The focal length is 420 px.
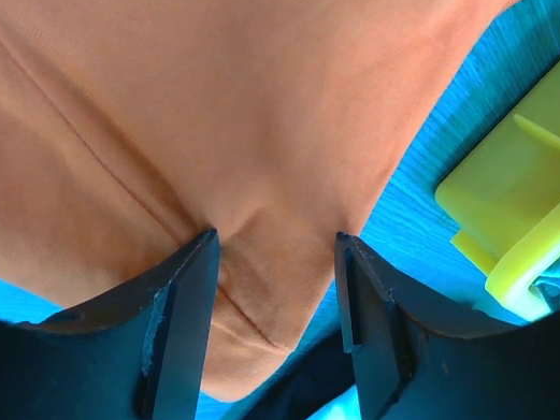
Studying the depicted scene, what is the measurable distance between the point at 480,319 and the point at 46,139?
0.342 feet

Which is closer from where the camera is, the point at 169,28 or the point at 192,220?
the point at 169,28

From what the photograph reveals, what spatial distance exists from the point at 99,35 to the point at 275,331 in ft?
0.414

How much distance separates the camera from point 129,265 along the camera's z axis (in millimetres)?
132

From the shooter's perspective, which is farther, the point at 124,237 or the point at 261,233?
the point at 261,233

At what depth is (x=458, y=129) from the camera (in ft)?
0.605

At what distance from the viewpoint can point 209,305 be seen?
0.441ft

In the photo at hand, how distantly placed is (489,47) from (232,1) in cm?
11.2

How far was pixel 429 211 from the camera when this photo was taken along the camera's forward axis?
0.217 meters

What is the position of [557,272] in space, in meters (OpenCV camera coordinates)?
(0.108, 0.024, 0.162)

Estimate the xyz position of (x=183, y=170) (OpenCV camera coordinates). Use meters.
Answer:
(-0.029, -0.012, 0.125)

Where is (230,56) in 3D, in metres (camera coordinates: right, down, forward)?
(-0.013, -0.041, 0.111)

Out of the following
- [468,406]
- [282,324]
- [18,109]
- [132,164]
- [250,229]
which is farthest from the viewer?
[282,324]

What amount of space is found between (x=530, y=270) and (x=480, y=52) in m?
0.085

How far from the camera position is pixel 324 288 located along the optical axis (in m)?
0.175

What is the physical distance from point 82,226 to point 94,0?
60mm

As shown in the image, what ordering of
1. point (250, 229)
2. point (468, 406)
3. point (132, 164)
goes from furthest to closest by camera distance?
1. point (250, 229)
2. point (132, 164)
3. point (468, 406)

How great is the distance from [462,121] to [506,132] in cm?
2.2

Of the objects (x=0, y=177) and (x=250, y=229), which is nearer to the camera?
(x=0, y=177)

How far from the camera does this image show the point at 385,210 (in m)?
0.198

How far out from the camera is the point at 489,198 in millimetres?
182

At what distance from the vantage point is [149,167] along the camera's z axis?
120 mm

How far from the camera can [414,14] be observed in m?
0.125
